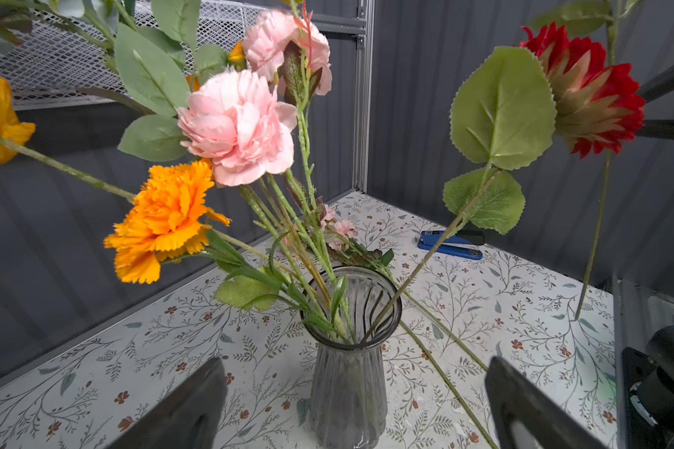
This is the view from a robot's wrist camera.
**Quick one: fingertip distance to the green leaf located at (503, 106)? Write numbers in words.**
Nineteen centimetres

